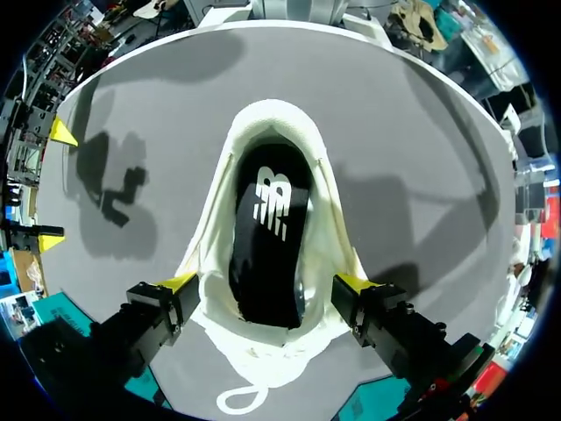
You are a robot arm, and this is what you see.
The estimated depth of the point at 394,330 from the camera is 1.8 inches.
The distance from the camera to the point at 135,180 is 8.0 inches.
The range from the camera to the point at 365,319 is 2.5 inches.
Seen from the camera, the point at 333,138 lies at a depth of 7.8 inches.
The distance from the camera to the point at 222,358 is 7.8 inches.
